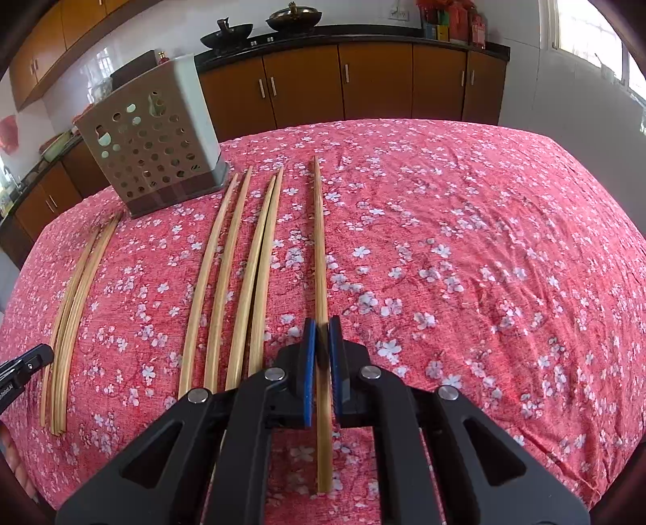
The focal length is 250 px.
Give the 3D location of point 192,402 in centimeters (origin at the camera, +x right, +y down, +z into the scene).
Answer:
(-4.1, 4.4, 6.1)

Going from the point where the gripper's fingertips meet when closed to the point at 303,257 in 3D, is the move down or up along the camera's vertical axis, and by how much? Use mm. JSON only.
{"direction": "up", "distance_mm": 40}

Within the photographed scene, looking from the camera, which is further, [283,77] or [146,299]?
[283,77]

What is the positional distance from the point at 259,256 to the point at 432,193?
0.154 meters

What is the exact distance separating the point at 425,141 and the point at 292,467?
338 mm

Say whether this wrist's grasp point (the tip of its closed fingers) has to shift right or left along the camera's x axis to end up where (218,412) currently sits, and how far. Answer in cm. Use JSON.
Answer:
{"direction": "left", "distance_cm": 3.4}

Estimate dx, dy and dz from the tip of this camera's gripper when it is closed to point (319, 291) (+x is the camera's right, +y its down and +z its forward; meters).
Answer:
(-0.003, -0.020, 0.014)

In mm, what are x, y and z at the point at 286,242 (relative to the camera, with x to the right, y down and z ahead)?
(-26, -15, 177)

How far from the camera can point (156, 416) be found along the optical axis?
10.1 centimetres

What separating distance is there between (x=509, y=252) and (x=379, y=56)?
1.360 meters

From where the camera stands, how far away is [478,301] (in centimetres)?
13.1

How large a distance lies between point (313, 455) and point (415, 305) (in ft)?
0.319

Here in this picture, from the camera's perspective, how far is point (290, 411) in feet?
0.216

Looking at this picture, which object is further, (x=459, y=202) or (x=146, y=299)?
(x=459, y=202)

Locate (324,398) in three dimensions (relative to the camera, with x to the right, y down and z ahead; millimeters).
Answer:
(1, 65, 106)

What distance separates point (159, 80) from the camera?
0.130 meters

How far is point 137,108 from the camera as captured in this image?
14.1cm

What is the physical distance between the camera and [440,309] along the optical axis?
13.1cm

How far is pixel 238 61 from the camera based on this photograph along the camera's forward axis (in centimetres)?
88.1

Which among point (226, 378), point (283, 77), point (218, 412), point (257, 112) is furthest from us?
point (257, 112)

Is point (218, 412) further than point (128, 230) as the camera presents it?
No

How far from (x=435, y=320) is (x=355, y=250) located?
2.73 inches

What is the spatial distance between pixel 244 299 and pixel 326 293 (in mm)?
50

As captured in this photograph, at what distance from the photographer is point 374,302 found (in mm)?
139

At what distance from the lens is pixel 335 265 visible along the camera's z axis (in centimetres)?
15.9

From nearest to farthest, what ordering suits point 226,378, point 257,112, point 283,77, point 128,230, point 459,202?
point 226,378 < point 459,202 < point 128,230 < point 283,77 < point 257,112

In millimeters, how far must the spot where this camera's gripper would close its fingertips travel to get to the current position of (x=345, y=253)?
57
